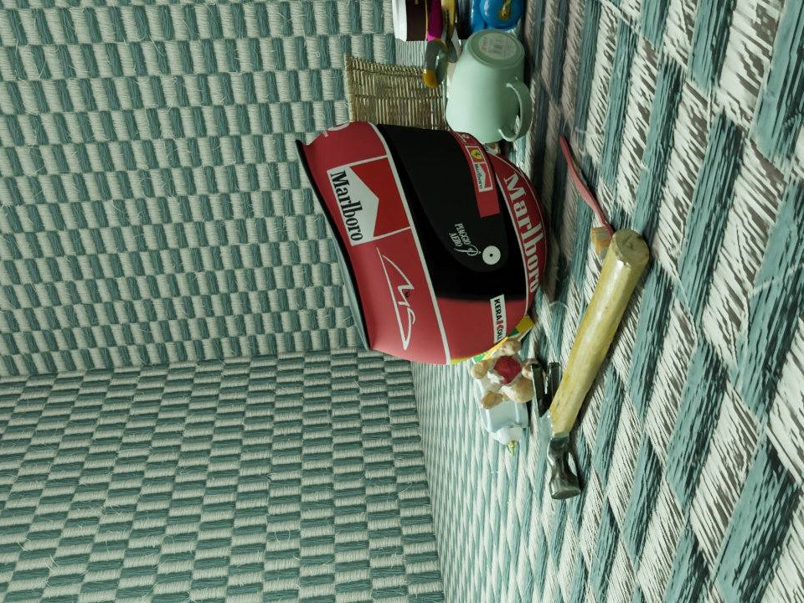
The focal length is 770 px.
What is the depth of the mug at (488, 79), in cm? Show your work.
Edge pixels: (488, 29), (488, 143)
Real size ≈ 12.7 cm
Apparent size = 143 − 29 = 114 px
Distance from the camera = focal length × real size ÷ apparent size = 770 × 12.7 ÷ 114 = 85.8 cm
